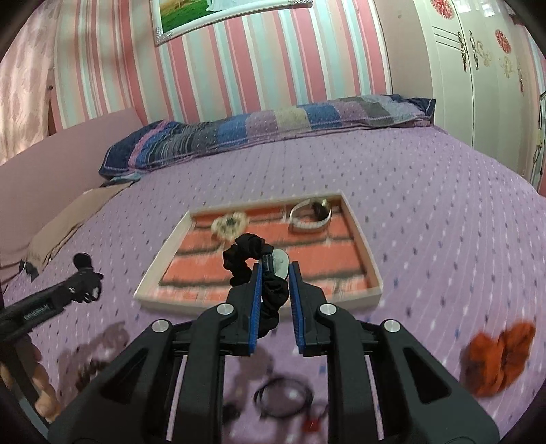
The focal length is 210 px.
What is the distance between the camera and the brick-patterned tray at pixel column 358, row 239 in inches? Leave out the unit.
Answer:
11.5
Is the watch at pixel column 311, row 215 more remote from the camera than the black scrunchie at pixel column 247, row 248? True or false?
Answer:
True
What's the distance to the spot at pixel column 240, row 64 from the camera position in inches? Leave out the unit.
Answer:
52.5
I'm trying to tell which is farther from the camera, the spot at pixel column 354, row 87 or the spot at pixel column 99, row 258.
Answer:
spot at pixel column 354, row 87
What distance separates the spot at pixel column 145, row 313 from the camera in inches? Leave out the unit.
Answer:
10.1
In this photo, does the spot at pixel column 267, row 120 lie less than 30 inches from the point the shot was taken from? True or false?
Answer:
False
I want to know how far the spot at pixel column 236, row 145 is from the camera. (Unit: inches) Leave out the unit.
Answer:
40.6
